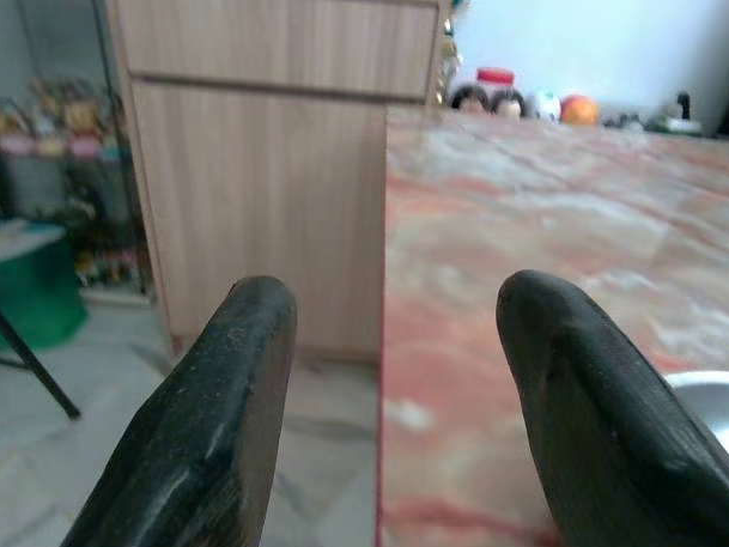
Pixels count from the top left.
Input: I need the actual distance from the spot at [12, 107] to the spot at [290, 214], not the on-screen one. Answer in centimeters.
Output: Looks like 84.1 cm.
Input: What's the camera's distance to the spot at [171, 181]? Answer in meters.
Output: Maybe 0.967 m.
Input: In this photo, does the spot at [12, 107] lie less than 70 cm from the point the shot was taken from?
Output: No.
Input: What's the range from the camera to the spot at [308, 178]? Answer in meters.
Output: Close to 0.956 m.
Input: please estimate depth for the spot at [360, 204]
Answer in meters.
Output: The spot at [360, 204] sits about 0.977 m away.
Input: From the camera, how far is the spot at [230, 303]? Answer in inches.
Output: Close to 3.3 in.
